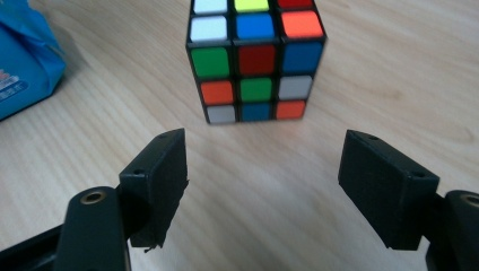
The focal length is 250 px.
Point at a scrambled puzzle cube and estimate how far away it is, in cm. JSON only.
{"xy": [257, 38], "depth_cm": 9.4}
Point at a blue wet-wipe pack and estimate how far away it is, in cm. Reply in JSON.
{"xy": [32, 63], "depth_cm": 14.1}
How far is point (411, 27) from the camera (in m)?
0.182
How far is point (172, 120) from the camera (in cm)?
14.5
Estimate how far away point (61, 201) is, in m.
0.122
